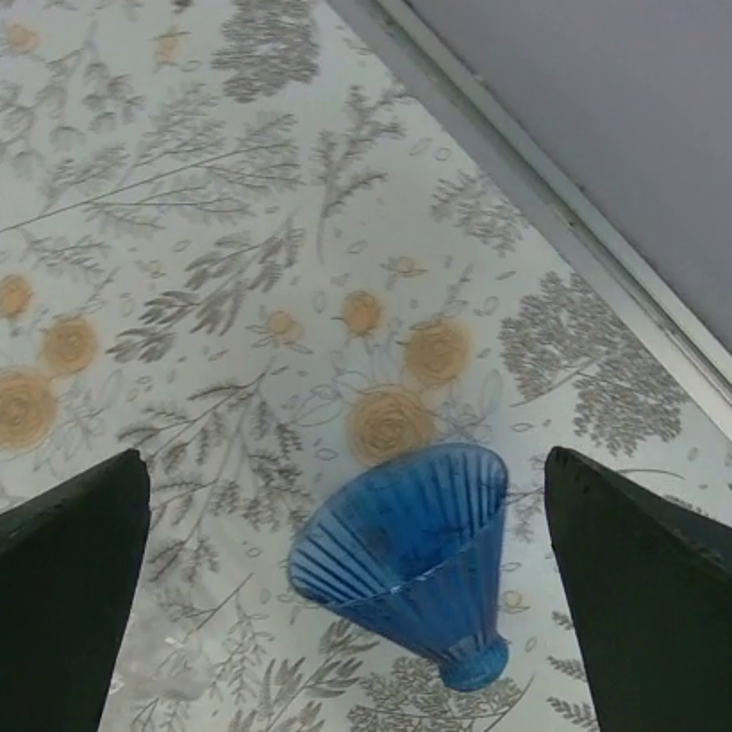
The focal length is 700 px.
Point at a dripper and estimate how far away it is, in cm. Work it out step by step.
Position in the image: (416, 552)
Opposite edges: (288, 567), (499, 567)
Span in the image = 499 - 288 = 211 px
Physical span ≈ 8.5 cm
Distance = focal length * physical span / span in the image = 700 * 8.5 / 211 = 28.2 cm
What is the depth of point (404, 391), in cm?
32.3
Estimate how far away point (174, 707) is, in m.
0.323
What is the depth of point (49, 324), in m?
0.342
